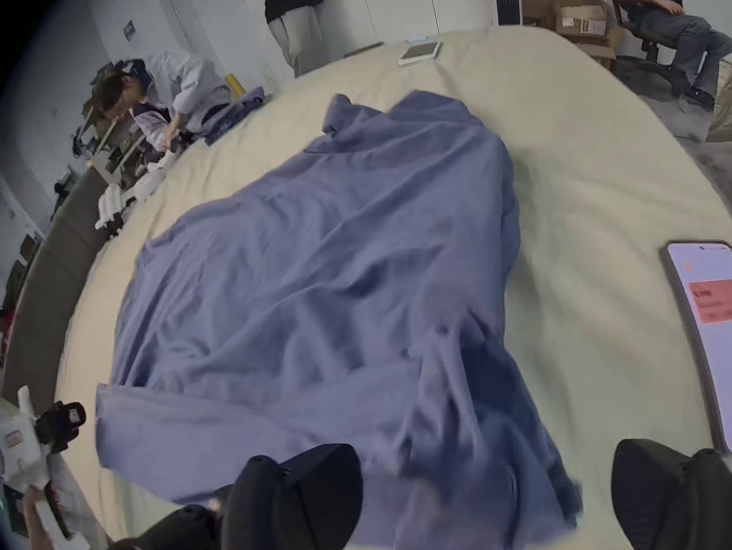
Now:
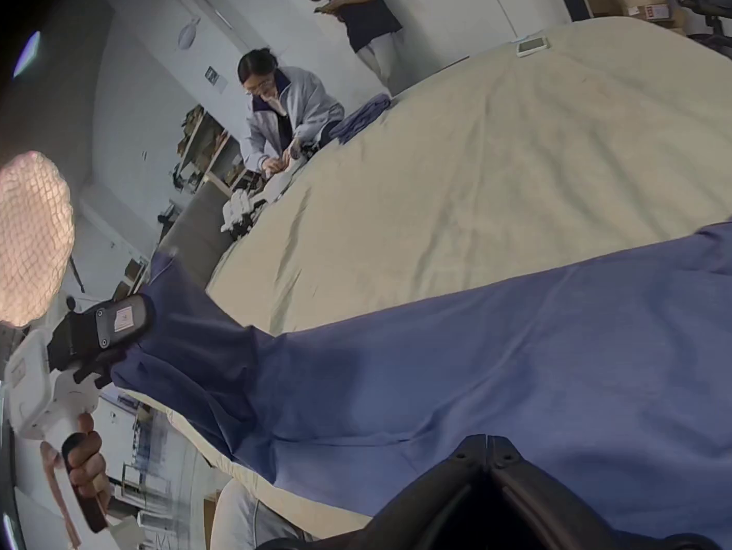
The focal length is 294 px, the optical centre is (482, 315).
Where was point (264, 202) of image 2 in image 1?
[134, 200]
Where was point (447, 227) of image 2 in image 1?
[228, 346]
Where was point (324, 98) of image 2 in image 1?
[213, 78]
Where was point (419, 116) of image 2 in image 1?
[268, 133]
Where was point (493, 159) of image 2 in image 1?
[289, 243]
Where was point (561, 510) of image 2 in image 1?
on the gripper
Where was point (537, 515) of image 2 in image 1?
on the gripper
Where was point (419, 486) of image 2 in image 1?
on the gripper
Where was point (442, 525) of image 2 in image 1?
on the gripper
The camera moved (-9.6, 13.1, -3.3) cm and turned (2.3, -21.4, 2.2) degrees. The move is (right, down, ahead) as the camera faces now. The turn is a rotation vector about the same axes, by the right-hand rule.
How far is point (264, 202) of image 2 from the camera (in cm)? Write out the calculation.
Match in image 1: (134, 200)
Lens distortion: too large to triangulate
Depth ≈ 105.0 cm
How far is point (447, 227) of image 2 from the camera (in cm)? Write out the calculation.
Match in image 1: (228, 346)
Lens distortion: too large to triangulate
Depth ≈ 28.7 cm
